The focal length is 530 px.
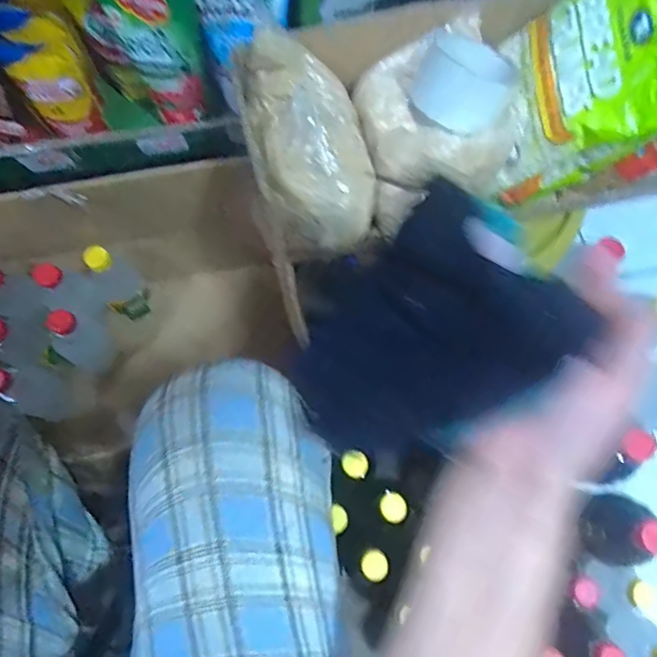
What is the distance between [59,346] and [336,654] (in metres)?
0.557

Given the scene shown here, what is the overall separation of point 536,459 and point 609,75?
33.0cm

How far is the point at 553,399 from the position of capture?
253 mm

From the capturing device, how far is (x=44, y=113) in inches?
20.52

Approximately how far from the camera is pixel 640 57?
41.0 cm

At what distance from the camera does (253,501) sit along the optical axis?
0.296 metres

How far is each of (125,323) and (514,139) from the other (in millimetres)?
619

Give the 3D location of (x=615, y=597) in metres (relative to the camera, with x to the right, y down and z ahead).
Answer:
(0.346, 0.325, 0.644)

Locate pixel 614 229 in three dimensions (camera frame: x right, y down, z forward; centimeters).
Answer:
(50.1, -17.4, 93.4)

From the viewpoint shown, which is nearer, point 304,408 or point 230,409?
point 230,409

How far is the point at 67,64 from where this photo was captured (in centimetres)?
49.4

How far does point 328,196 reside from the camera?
1.426ft

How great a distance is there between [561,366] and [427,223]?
4.56 inches

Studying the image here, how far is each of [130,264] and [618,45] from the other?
63.3cm

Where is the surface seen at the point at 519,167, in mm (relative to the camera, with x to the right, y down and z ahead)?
(170, -143, 475)

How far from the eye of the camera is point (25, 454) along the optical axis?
1.210 feet

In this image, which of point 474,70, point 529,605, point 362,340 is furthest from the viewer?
point 474,70

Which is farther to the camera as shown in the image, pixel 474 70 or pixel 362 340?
pixel 474 70

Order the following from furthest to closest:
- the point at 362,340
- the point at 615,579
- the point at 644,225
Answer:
1. the point at 644,225
2. the point at 615,579
3. the point at 362,340

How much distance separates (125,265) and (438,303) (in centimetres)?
58.4

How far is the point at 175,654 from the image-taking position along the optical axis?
296 mm

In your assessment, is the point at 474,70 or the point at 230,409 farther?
the point at 474,70

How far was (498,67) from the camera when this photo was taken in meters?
0.451
